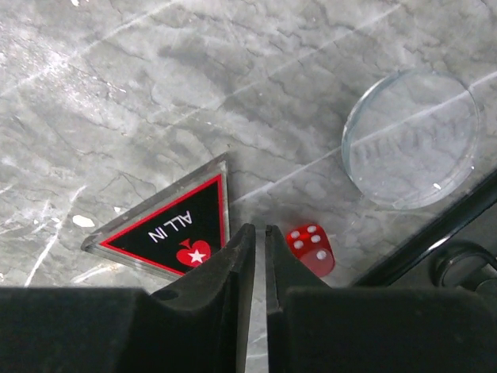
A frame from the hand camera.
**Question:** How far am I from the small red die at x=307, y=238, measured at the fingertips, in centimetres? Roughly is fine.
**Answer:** 2 cm

